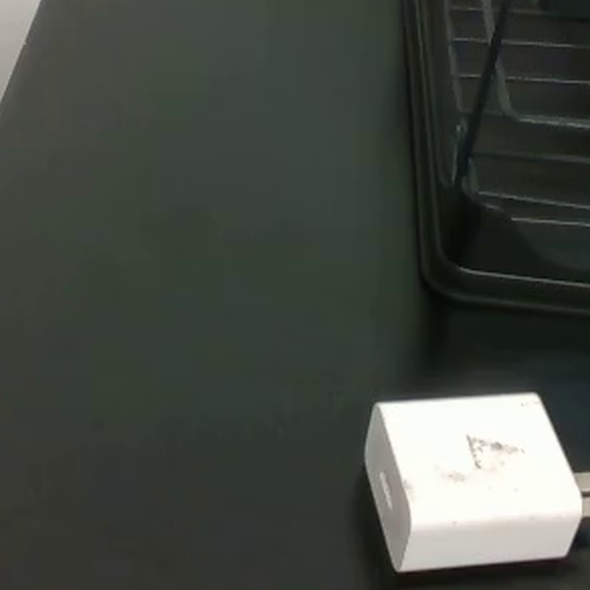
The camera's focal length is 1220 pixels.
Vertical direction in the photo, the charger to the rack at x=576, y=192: up.
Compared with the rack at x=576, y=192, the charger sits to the left in the photo.
